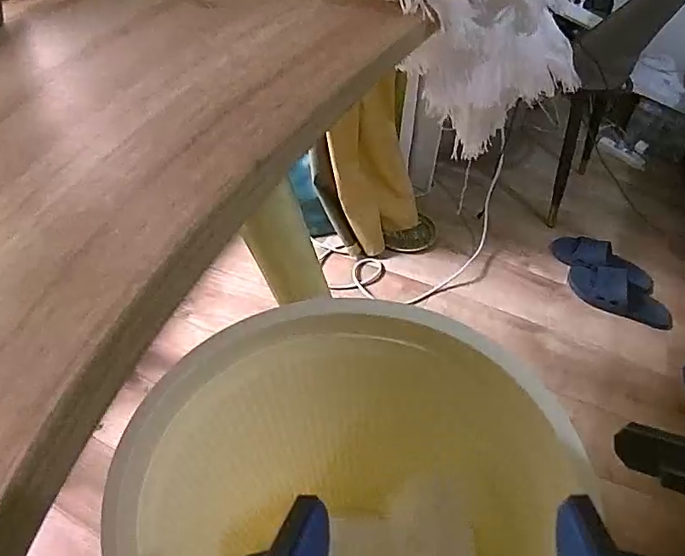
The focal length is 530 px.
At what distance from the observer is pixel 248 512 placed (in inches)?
11.85

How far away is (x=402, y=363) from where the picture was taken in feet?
0.97

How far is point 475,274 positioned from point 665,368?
0.47m

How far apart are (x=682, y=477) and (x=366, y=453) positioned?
230 millimetres

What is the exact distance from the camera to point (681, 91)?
4.883ft

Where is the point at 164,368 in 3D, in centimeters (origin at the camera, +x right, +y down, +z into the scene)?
(-35.5, 16.3, 98.1)

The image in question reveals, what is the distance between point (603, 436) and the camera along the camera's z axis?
85.6cm

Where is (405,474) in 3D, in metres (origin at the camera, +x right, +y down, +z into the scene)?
(0.041, 0.133, 0.337)

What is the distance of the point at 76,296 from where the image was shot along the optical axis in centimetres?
11.4

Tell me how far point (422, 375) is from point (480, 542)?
4.26 inches

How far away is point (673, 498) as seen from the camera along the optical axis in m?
0.74

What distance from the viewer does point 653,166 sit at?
5.008ft

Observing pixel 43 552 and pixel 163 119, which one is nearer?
pixel 163 119

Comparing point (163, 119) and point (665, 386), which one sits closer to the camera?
point (163, 119)

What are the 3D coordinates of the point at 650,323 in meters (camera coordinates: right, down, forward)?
(0.699, 0.084, 1.049)

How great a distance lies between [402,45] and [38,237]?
0.546 feet

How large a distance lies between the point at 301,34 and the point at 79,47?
11.8 cm

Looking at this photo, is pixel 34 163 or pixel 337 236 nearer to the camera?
pixel 34 163

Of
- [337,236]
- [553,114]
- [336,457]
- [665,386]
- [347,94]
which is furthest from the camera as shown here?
[553,114]

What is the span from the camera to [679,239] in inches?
49.97

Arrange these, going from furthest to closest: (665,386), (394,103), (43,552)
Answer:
(394,103)
(665,386)
(43,552)

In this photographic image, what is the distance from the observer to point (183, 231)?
0.13 m

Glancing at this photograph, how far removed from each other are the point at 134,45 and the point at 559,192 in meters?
1.18
